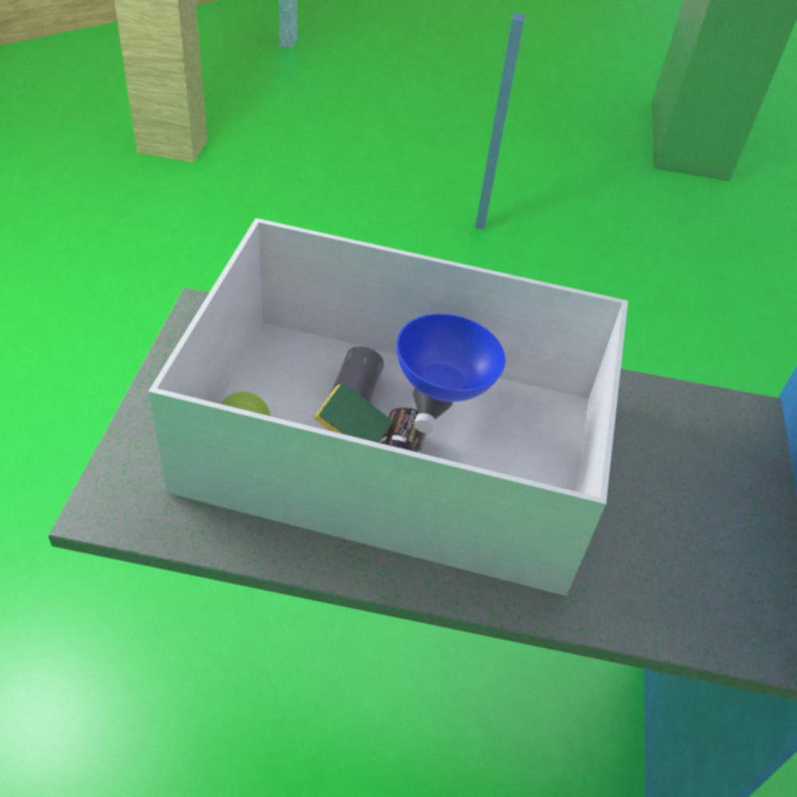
* **the bowl at <449, 356> range from camera:** 1.38 m
* **the sponge at <352, 415> distance from viewpoint:** 1.33 m
* **farther from lens, the spot at pixel <568, 280> or the spot at pixel <433, 550>:** The spot at pixel <568, 280>
